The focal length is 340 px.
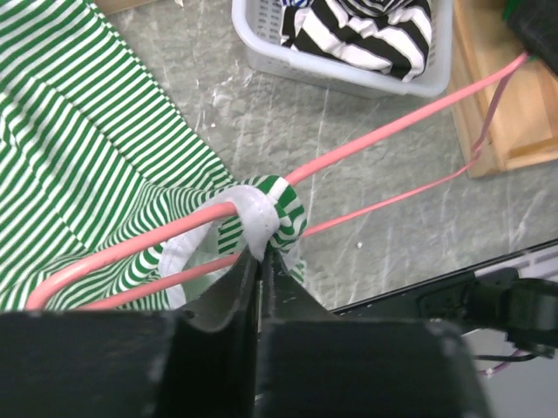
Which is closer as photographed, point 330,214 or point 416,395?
point 416,395

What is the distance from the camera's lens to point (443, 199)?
517mm

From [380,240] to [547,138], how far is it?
397 millimetres

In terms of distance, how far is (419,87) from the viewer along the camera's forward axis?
386 millimetres

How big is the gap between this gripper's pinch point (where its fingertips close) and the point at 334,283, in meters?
0.315

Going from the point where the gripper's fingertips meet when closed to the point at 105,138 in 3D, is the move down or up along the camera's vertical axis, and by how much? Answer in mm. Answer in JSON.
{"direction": "up", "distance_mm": 94}

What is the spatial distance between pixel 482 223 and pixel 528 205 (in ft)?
0.377

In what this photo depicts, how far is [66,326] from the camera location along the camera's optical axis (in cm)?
3.3

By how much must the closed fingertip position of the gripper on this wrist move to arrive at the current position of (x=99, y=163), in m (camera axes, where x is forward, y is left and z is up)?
(0.197, 0.176, 0.067)

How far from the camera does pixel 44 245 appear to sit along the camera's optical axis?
315 millimetres

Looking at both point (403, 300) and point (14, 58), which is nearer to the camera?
point (14, 58)

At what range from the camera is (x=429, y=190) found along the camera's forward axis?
0.510 m

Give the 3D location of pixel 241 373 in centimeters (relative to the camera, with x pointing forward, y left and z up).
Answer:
(6.4, 0.7, -3.0)

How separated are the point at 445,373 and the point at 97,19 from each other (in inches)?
16.59

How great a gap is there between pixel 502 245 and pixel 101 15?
634 millimetres

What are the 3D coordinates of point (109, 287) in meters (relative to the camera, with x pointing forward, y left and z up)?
(0.300, 0.149, -0.068)

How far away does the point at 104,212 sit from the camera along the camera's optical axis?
1.120 feet

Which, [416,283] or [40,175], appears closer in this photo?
[40,175]

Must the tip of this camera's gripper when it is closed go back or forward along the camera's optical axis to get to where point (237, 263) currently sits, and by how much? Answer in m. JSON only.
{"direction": "back", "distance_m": 0.032}

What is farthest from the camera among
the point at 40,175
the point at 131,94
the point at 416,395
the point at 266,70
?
the point at 266,70

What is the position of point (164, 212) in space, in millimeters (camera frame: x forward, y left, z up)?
(333, 111, -2)

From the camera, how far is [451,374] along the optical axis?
3.1 cm

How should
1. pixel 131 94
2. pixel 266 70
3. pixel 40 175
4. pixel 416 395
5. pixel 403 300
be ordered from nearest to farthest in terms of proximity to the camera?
1. pixel 416 395
2. pixel 40 175
3. pixel 131 94
4. pixel 266 70
5. pixel 403 300

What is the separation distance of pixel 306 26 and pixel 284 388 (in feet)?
1.344

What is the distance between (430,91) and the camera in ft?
1.289

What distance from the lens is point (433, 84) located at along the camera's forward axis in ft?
1.304

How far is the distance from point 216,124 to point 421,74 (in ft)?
0.834
